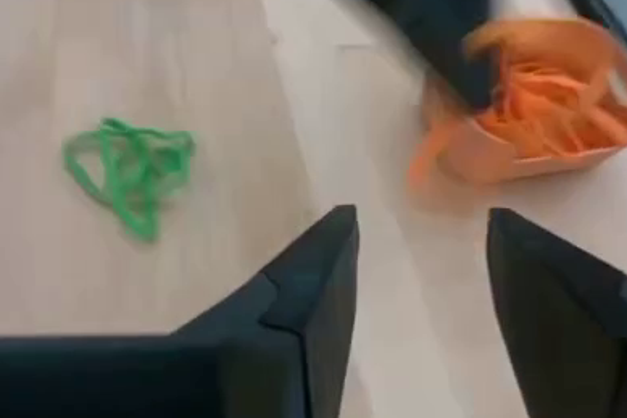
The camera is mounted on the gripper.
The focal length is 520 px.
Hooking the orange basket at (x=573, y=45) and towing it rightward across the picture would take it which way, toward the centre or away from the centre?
Away from the centre
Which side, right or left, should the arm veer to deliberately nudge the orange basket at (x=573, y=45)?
Right
